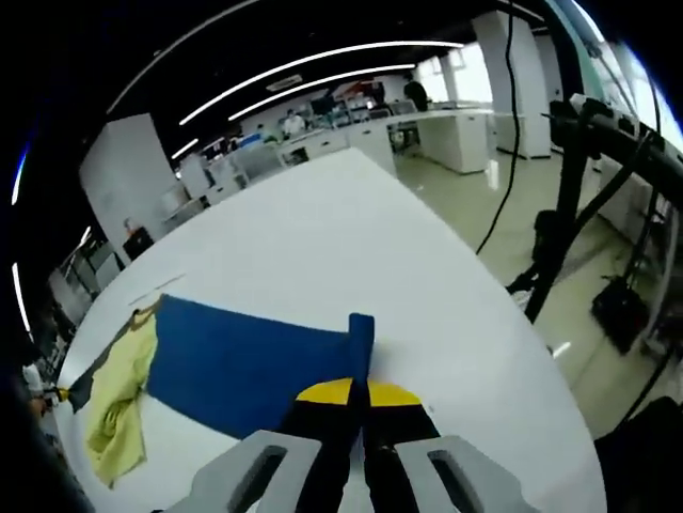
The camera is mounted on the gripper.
range pixel (378, 110) to pixel (482, 158) (m) = 1.76
lens-to-pixel (456, 164) distance (m) = 2.30
pixel (482, 158) depth from viewpoint (m) = 2.16
camera-to-pixel (378, 110) distance (m) = 2.83
pixel (502, 277) depth value (m) = 1.16
pixel (434, 119) camera distance (m) = 2.17
